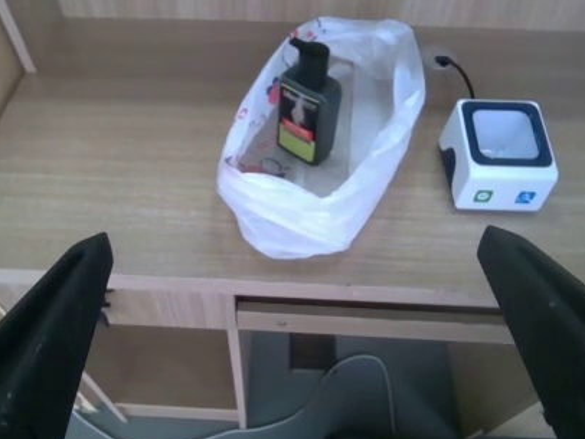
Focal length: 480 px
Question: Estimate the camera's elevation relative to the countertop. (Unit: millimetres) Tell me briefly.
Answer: The camera is 410 mm above the countertop.

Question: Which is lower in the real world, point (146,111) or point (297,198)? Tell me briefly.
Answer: Of point (146,111) and point (297,198), point (146,111) is lower.

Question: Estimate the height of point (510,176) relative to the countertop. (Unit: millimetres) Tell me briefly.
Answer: Point (510,176) is 51 mm above the countertop.

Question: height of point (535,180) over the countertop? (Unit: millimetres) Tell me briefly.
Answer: Point (535,180) is 48 mm above the countertop.

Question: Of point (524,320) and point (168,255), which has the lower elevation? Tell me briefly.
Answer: The one that's lower is point (168,255).

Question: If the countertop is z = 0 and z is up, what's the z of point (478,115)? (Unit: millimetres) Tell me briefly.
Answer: Measured up from the countertop, point (478,115) is at 64 mm.

